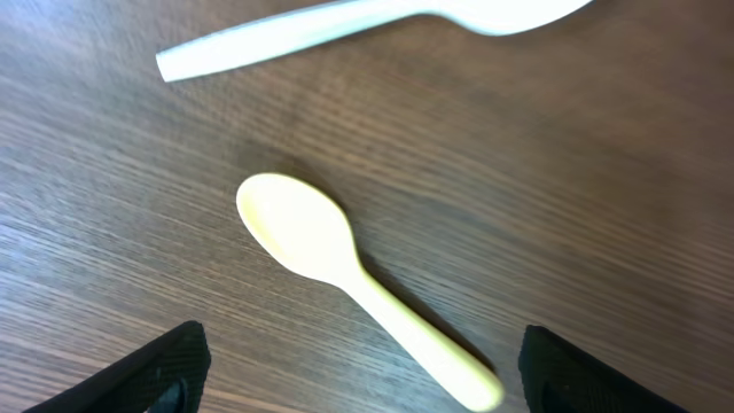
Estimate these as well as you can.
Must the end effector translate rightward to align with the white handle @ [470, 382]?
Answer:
yes
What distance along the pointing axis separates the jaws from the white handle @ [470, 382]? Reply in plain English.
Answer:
Approximately 5.4 cm.
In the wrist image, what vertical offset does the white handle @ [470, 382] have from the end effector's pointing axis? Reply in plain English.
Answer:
The white handle @ [470, 382] is 7.9 cm down.
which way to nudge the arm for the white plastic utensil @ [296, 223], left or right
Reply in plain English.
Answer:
Left, that's it.
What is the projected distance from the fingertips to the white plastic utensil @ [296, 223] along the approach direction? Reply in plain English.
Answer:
Something like 5.8 cm.
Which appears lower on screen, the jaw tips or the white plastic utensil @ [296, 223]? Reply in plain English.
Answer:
The jaw tips are lower in the shot.
